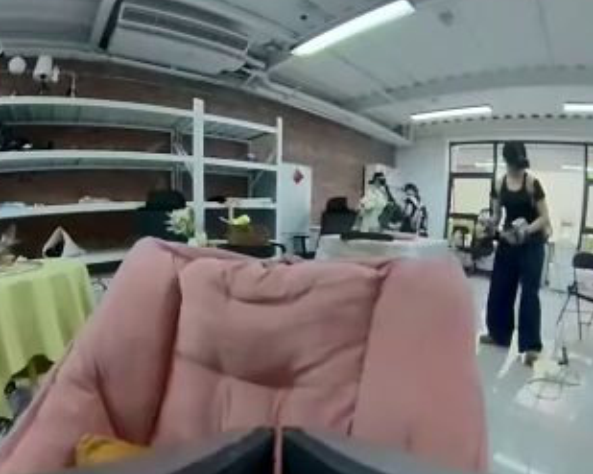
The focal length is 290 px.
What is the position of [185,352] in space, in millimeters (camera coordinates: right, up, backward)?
(-204, -207, -478)

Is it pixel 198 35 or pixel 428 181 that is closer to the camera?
pixel 198 35

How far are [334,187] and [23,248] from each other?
4179 millimetres

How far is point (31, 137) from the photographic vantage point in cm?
200.6

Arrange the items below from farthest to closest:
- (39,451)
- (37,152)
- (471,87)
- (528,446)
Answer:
(471,87) > (37,152) > (528,446) > (39,451)

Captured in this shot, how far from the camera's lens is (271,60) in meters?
3.175

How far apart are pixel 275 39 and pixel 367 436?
3.450 meters

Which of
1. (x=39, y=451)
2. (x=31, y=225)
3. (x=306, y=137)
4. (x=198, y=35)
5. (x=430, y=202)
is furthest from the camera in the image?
(x=430, y=202)

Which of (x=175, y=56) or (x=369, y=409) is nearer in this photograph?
(x=369, y=409)

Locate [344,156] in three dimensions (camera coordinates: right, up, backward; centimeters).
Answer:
(80.4, 136.1, -485.0)

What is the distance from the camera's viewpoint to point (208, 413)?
42.0 cm

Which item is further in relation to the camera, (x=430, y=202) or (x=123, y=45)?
(x=430, y=202)

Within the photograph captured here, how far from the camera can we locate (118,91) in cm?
250.6

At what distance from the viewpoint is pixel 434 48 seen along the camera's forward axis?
2907 mm

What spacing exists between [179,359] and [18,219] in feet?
8.767

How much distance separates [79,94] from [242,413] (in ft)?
10.427

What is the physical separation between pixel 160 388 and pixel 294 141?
401.8 cm

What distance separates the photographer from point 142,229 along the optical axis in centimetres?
207.5

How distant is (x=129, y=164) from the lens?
7.980 ft

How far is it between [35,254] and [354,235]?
2686mm

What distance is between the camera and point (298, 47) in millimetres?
2470

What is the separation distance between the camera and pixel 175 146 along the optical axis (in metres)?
2.909

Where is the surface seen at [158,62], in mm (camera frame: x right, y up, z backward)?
(-1380, 1836, -2640)
